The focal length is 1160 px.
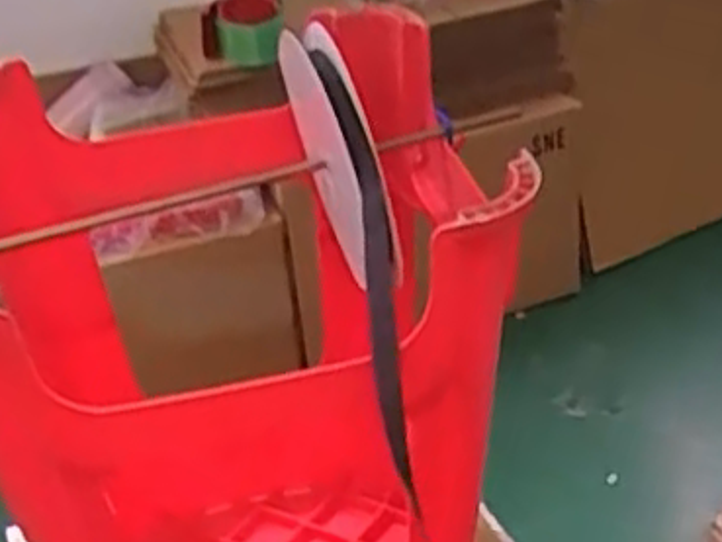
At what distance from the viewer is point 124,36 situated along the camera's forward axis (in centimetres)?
172.0

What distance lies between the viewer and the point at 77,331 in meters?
0.921

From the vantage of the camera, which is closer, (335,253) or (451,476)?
(451,476)

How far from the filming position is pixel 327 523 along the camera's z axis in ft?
3.536

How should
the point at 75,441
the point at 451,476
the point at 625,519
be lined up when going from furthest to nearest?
the point at 625,519 → the point at 451,476 → the point at 75,441

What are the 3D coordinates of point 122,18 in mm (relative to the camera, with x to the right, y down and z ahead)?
(-341, -359, 1696)

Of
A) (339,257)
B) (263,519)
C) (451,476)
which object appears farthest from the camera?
(263,519)

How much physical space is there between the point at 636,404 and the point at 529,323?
0.681 feet

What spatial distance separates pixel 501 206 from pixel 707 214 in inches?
71.01

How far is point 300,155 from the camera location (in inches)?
35.52

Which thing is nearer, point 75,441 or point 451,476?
point 75,441

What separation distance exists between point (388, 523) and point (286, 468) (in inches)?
4.86

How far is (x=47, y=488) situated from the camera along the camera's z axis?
0.672 metres

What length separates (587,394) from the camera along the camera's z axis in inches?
67.70

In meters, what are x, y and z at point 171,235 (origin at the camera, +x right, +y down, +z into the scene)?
(-0.258, -0.047, 1.598)

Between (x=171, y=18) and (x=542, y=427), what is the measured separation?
2.615 feet

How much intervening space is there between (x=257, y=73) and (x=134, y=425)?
947 millimetres

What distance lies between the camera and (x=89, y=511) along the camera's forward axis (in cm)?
69.0

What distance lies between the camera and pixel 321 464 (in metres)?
1.091

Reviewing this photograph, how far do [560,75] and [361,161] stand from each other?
1.056 metres

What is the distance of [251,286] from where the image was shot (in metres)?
1.642

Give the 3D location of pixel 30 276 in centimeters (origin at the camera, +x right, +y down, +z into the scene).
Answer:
(-24.6, 0.5, 87.3)

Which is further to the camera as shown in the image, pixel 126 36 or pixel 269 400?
pixel 126 36
